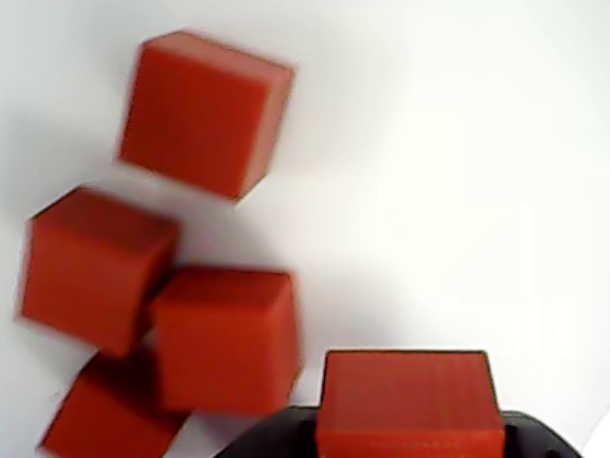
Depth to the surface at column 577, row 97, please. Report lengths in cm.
14.0cm.
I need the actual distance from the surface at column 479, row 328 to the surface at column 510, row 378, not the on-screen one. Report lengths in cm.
1.2cm.
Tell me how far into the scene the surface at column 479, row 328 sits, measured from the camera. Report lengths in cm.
15.7cm.
